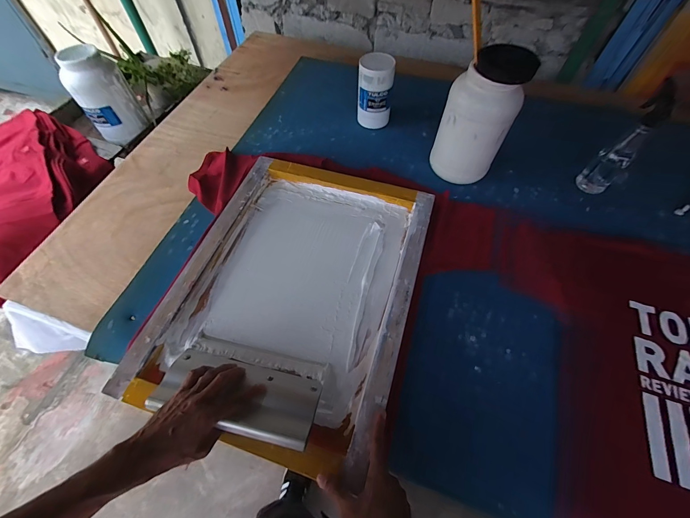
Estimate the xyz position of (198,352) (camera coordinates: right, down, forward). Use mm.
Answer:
(-262, 168, 553)

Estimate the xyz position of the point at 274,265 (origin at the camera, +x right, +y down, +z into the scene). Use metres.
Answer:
(-0.155, 0.015, 0.683)

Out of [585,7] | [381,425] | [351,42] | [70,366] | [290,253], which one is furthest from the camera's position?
[70,366]

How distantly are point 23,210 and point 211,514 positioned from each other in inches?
46.92

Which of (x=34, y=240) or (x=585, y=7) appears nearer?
(x=34, y=240)

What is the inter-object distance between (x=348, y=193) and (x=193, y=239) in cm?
38.7

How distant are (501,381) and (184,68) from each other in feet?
4.442

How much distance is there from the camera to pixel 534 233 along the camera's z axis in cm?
72.9

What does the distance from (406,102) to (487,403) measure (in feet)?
2.967

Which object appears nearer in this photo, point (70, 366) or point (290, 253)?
point (290, 253)

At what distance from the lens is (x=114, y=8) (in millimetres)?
1681

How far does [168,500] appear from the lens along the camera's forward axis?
1206mm

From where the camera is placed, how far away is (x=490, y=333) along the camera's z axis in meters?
0.606

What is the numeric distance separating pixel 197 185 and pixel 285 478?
1133 mm

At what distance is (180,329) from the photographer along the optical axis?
1.979ft

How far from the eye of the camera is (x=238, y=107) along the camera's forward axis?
3.282ft

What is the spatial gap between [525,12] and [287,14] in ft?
2.983

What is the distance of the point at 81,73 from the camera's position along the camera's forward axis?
0.863 m

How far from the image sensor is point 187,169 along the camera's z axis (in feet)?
2.792

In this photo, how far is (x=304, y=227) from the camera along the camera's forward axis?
29.25 inches

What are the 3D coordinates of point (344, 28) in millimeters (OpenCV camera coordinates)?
(-3, -950, 1277)

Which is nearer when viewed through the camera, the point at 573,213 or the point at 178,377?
the point at 178,377

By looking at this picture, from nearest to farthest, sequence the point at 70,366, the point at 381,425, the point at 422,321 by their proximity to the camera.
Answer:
the point at 381,425
the point at 422,321
the point at 70,366
